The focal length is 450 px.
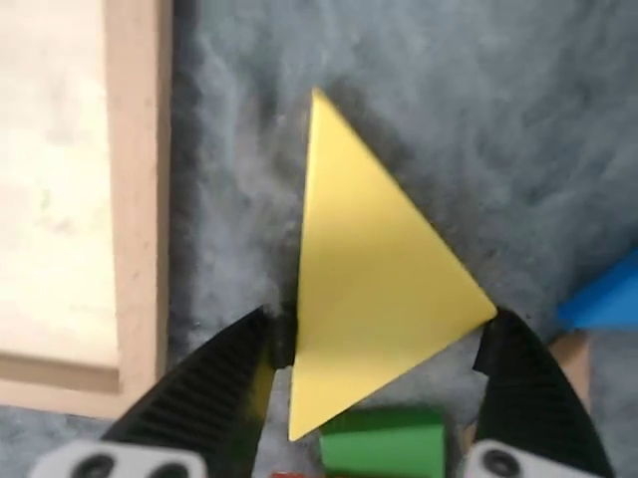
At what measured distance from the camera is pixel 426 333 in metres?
0.113

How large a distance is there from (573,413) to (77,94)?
11.5 cm

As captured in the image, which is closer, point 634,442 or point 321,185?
point 321,185

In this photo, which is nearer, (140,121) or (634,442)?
(140,121)

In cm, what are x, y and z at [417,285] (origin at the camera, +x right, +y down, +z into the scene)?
(2.4, 1.2, 10.7)

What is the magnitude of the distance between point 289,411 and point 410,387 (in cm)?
3.6

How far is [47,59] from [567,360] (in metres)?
0.139

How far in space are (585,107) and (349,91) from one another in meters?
0.050

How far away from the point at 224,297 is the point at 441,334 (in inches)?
2.20

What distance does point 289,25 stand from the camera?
9.0 centimetres

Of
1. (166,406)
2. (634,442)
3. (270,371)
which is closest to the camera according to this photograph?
(166,406)

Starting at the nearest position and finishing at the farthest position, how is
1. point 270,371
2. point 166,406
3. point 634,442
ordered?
point 166,406 < point 270,371 < point 634,442

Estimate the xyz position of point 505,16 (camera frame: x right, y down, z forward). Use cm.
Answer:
(3.7, -4.2, 8.8)

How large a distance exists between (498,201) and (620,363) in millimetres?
62

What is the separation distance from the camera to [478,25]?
8.9 centimetres

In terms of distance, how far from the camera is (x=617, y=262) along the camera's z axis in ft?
0.362

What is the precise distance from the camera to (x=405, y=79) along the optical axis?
94mm

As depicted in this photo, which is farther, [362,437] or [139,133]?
[362,437]

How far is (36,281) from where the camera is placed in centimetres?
11.5

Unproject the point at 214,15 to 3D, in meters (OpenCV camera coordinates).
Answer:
(-0.020, -0.043, 0.090)

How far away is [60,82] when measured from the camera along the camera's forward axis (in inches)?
3.72

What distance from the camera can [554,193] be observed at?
104 mm

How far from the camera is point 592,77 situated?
0.093m
